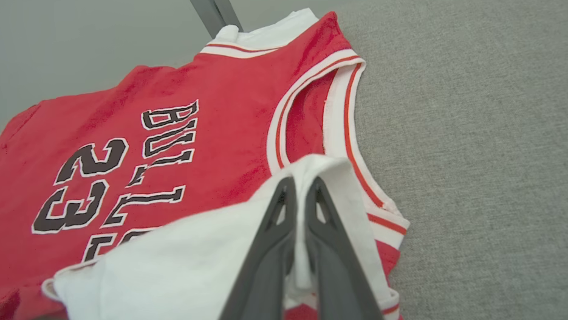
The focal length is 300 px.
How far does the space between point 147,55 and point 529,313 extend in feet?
2.61

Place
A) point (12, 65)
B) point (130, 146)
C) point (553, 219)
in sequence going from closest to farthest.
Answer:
point (553, 219) < point (130, 146) < point (12, 65)

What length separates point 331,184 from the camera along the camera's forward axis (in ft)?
0.34

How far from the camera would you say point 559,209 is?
14.1 cm

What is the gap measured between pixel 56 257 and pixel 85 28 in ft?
2.10

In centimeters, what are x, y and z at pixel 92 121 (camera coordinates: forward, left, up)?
(31.9, 20.3, 4.1)

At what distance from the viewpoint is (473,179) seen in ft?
0.53

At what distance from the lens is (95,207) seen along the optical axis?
0.24 metres

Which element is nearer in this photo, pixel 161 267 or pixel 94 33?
pixel 161 267

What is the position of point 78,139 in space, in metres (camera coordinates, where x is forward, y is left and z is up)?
(0.311, 0.213, 0.021)

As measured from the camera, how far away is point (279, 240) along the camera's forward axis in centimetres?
7.5

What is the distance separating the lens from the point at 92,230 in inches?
8.76

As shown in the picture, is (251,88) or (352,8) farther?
(352,8)

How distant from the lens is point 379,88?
0.23m

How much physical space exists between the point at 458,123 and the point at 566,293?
0.10 meters

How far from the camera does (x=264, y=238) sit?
75 mm

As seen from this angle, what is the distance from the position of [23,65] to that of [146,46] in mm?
350

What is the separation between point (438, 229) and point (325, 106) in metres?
0.12

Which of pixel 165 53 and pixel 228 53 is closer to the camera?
pixel 228 53

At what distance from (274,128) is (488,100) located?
0.469 feet

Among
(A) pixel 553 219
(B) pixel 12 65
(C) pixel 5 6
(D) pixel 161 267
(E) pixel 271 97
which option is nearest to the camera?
(D) pixel 161 267

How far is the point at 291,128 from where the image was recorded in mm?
219

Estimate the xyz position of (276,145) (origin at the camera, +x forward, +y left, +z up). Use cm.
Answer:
(20.8, 0.5, 1.0)
